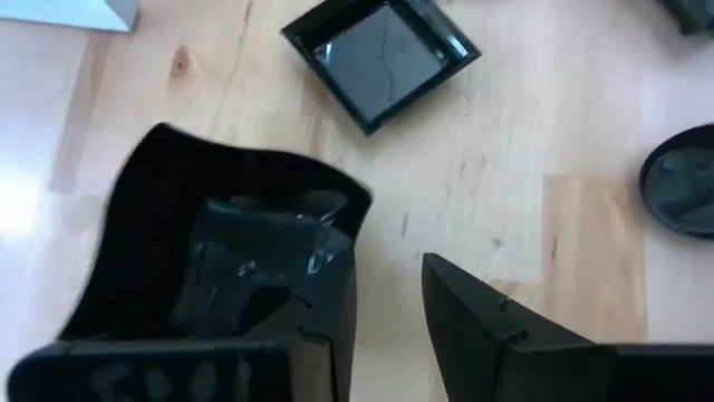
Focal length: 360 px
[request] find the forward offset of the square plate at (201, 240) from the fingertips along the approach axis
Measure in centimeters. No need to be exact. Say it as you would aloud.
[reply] Three centimetres
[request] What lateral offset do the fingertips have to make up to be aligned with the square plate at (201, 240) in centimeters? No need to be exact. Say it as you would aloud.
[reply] Left: seven centimetres
